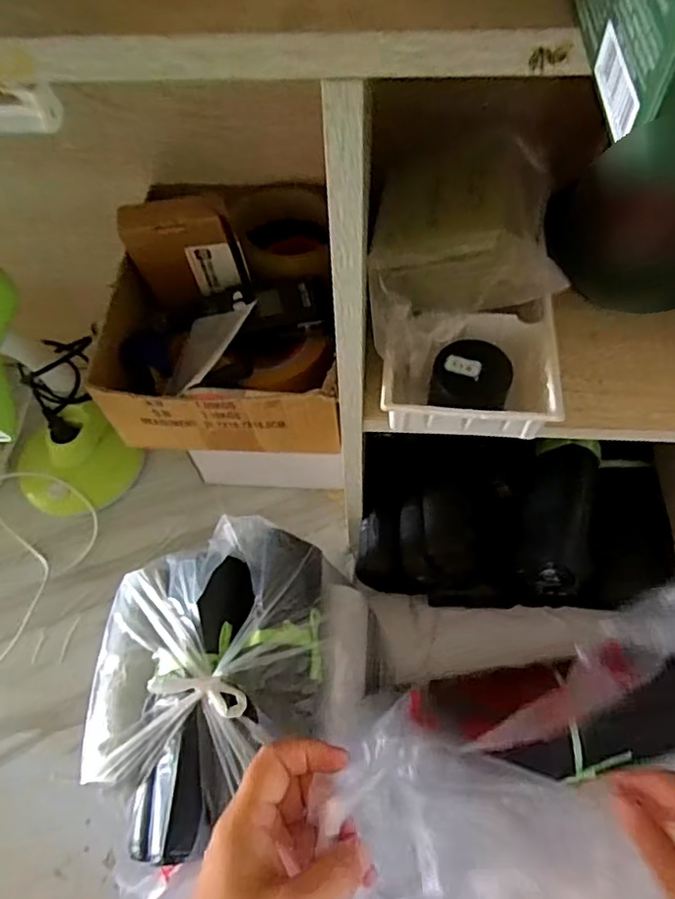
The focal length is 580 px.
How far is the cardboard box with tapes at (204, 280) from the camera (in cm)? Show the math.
Endpoints: (218, 187), (218, 452)
Actual size ≈ 21.3 cm
Size in the image = 452 − 187 = 265 px
Distance = focal length × actual size / size in the image = 580 × 21.3 / 265 = 46.6 cm
